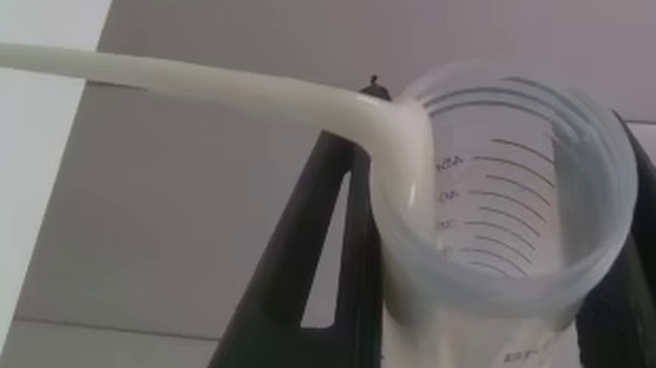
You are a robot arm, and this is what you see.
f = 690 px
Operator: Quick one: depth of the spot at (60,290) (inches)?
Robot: 43.2 in.
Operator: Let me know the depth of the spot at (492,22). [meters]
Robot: 1.082 m.
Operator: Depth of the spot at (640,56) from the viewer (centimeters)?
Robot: 103.5 cm.
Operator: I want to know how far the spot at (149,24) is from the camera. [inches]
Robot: 47.0 in.
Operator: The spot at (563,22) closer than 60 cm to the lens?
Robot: No.
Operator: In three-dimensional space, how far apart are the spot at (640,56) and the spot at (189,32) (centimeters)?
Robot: 74.4 cm.
